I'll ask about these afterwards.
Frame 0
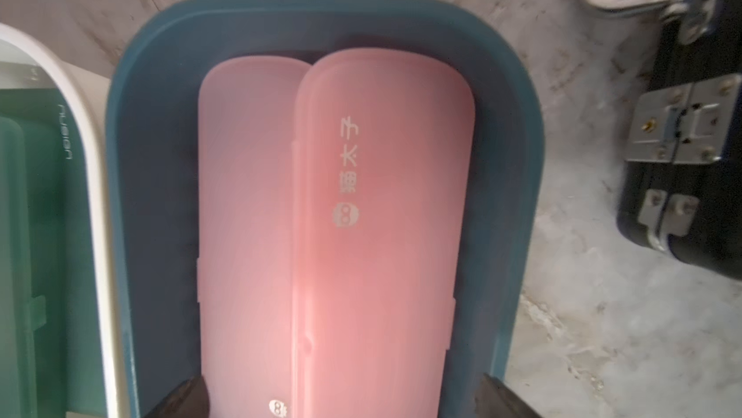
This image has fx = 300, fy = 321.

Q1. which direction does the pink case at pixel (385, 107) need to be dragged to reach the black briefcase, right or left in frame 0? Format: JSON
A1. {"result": "right"}

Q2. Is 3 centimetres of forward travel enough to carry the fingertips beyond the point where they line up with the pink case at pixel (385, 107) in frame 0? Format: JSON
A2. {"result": false}

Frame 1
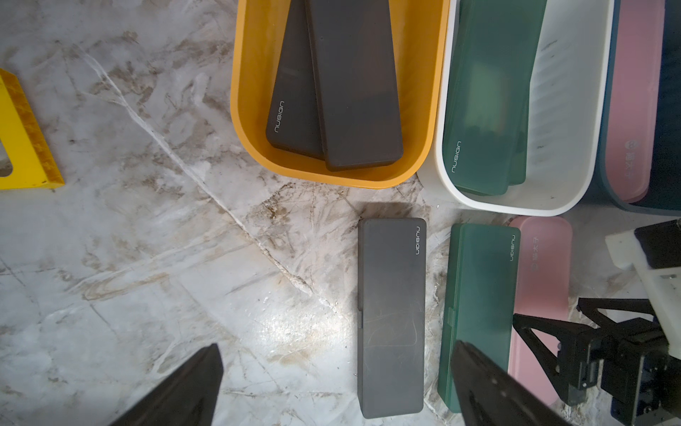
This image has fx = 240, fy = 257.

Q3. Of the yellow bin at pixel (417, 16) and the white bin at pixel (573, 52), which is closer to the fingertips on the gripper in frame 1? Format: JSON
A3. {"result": "yellow bin"}

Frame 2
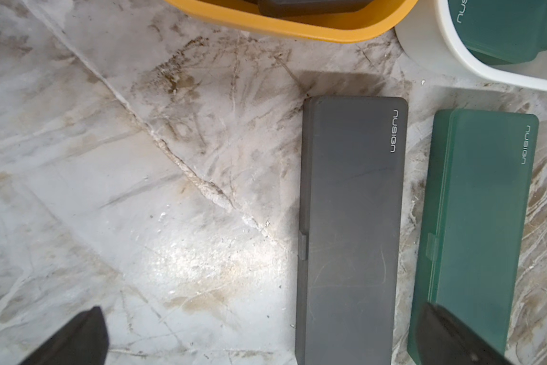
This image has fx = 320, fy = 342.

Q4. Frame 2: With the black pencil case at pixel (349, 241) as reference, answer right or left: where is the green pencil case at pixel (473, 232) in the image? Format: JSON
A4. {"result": "right"}

